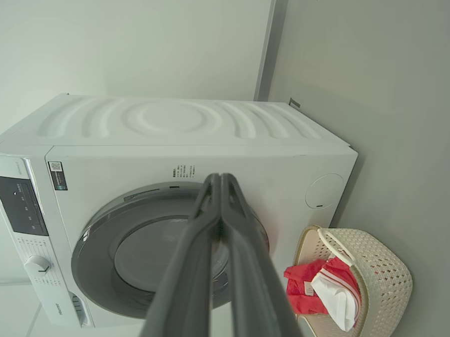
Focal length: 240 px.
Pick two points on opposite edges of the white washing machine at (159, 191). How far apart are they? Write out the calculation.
Actual size ≈ 86.8 cm
Opposite edges: (10, 233), (342, 140)
Apparent size = √((342 − 10)² + (233 − 140)²) = 345 px
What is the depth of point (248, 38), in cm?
103.0
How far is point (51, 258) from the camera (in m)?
0.582
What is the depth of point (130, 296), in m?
0.670
